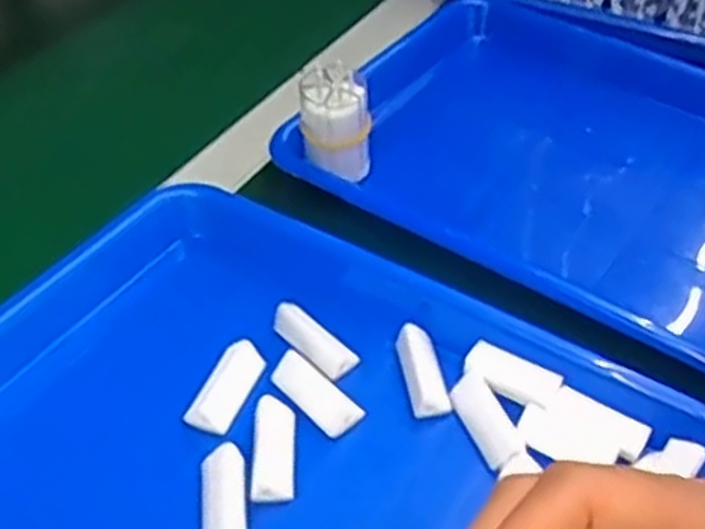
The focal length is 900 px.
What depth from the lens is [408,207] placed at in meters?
0.78

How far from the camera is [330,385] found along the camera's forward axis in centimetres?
43.6

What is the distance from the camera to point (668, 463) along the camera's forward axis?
0.39 meters

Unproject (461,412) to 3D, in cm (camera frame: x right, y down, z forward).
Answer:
(5.2, 7.0, 42.6)

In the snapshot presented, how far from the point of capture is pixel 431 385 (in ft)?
1.42

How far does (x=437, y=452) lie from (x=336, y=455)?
0.05m

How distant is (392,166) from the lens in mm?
772

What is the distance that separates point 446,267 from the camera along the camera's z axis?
50.9 cm

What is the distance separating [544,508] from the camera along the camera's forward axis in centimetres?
20.2

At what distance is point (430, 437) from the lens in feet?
1.38

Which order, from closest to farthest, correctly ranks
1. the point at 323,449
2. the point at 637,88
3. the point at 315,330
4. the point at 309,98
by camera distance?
the point at 323,449
the point at 315,330
the point at 309,98
the point at 637,88

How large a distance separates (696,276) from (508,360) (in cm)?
14.2

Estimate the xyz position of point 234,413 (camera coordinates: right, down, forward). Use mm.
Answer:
(-54, 68, 419)

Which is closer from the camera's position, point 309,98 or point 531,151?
point 309,98

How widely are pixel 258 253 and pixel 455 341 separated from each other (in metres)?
0.12

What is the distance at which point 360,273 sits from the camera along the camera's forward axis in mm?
477

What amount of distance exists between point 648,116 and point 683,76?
0.04m

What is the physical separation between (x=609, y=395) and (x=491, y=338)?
63mm

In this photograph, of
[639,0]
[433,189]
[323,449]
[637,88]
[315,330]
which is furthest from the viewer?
[433,189]

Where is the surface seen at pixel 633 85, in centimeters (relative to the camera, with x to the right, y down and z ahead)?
(19.8, -12.7, 62.6)

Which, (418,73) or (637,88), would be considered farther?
(418,73)

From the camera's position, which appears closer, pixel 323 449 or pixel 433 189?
pixel 323 449

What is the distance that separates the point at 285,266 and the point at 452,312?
9.6 centimetres
